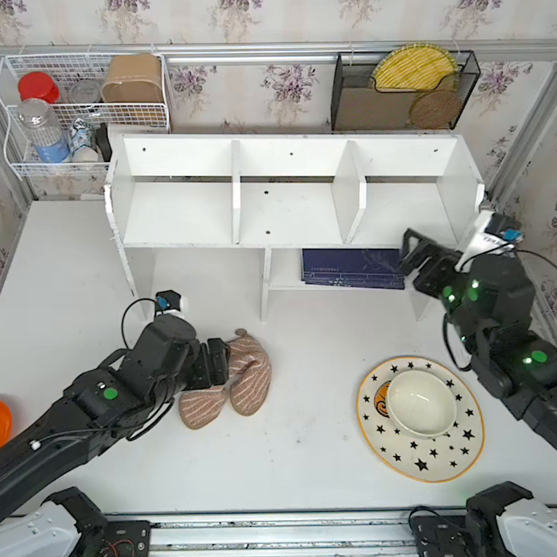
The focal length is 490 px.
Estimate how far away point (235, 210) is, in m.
0.749
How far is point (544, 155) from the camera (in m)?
1.108
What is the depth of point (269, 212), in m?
0.863
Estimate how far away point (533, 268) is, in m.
1.156
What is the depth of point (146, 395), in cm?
58.8
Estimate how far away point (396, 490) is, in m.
0.813
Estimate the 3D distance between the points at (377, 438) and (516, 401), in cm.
35.4
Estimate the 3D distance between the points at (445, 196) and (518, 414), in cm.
44.1
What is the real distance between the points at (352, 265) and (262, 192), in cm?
21.7
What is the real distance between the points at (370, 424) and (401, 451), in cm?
6.3
